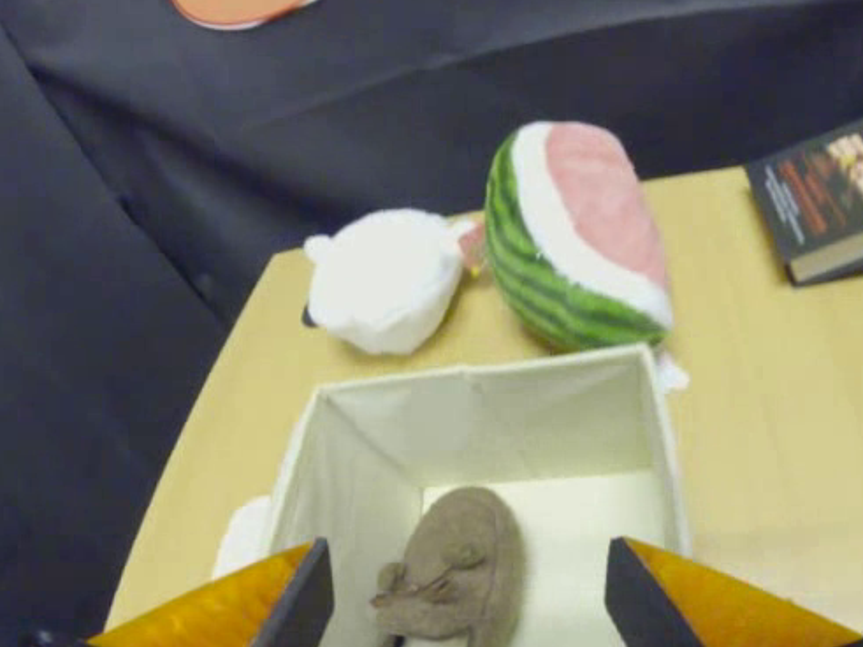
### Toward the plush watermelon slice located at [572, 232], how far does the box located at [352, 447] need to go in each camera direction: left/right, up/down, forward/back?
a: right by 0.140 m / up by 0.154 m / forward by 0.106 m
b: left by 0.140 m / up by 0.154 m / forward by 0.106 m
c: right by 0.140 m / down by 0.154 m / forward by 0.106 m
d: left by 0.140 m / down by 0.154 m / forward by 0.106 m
a

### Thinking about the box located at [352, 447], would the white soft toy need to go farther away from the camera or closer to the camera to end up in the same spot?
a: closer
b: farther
a

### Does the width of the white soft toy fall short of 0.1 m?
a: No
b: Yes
a

